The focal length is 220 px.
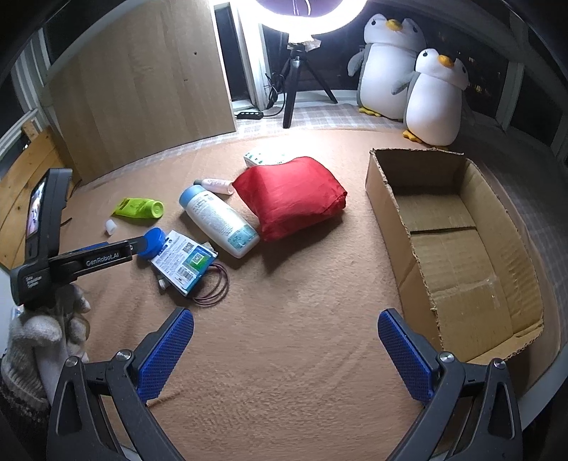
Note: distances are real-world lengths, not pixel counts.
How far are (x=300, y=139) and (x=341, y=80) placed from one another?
28.3cm

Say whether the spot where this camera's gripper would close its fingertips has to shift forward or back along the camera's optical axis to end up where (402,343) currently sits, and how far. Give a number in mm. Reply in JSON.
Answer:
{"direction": "back", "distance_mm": 49}

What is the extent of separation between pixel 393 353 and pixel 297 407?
0.12m

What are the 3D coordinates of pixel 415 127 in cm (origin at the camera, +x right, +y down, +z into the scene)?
(25.0, -22.7, 32.1)

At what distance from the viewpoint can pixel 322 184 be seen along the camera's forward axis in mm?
247

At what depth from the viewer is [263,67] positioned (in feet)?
1.28

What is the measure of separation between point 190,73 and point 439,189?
50.9 cm

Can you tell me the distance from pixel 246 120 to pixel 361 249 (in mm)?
417

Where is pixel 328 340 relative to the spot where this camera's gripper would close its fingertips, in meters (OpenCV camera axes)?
(0.040, 0.052, 0.058)

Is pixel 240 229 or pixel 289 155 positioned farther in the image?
pixel 289 155

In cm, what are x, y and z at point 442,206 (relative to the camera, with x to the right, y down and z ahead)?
(21.9, -5.5, 24.4)

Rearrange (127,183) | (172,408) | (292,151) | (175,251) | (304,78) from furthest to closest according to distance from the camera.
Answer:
1. (304,78)
2. (127,183)
3. (292,151)
4. (175,251)
5. (172,408)

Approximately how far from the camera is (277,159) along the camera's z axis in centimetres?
29.6

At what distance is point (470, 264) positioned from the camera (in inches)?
7.76

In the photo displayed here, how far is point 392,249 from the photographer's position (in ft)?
0.69

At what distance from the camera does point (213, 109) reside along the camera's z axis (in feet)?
1.26

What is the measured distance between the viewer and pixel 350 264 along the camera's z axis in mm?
227

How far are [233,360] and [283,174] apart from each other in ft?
0.68

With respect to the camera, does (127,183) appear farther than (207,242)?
Yes

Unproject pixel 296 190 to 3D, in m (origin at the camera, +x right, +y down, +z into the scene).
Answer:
(0.013, -0.060, 0.234)

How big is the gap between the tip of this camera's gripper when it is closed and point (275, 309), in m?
0.09

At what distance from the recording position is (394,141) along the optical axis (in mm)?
347

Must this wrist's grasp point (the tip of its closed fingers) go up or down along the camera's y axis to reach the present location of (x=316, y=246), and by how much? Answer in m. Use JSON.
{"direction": "up", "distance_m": 0.036}

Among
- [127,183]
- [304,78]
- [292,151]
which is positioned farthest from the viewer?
[304,78]

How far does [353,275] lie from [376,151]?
0.490 feet

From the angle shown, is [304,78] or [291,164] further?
[304,78]

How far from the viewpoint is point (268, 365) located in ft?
0.60
